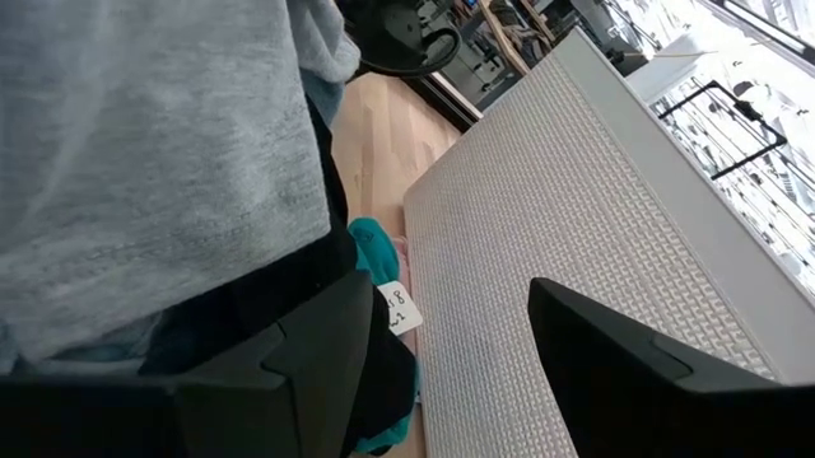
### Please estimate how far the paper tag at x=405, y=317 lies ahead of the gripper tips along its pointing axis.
13.7 cm

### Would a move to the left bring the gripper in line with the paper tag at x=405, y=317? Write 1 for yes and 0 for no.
1

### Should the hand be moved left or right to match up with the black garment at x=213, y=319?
left

